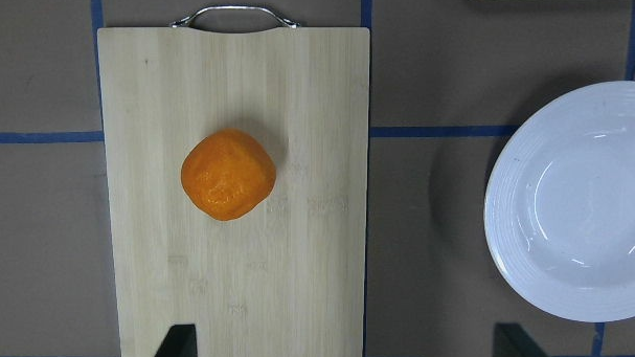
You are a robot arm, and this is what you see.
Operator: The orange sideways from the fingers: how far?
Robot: left by 7.2cm
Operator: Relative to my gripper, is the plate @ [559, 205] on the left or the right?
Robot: right
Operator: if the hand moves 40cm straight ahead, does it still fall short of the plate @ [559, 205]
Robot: no
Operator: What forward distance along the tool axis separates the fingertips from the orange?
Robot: 22.6cm
